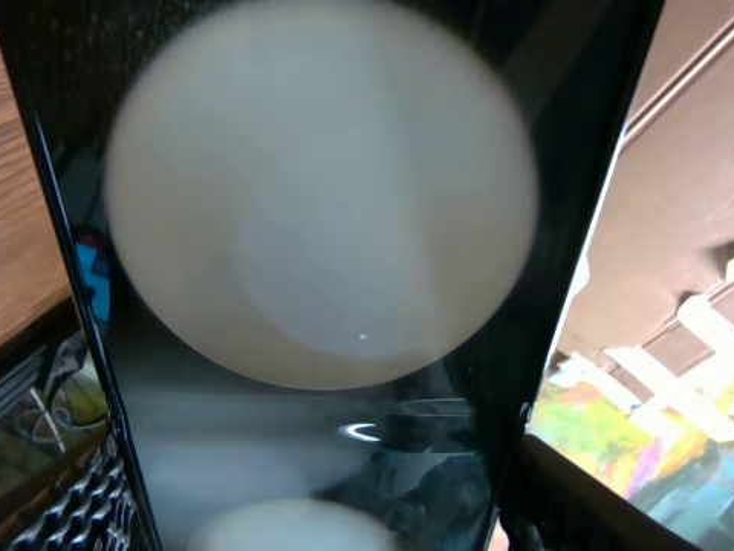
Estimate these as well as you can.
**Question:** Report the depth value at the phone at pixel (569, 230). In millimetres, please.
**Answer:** 70mm

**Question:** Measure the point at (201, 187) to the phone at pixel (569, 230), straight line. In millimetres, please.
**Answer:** 50mm

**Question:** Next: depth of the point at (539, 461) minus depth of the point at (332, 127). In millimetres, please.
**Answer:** 21mm

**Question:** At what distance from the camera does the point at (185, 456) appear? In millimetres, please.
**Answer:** 84mm

